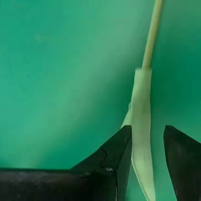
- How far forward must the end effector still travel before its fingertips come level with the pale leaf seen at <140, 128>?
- roughly 19mm
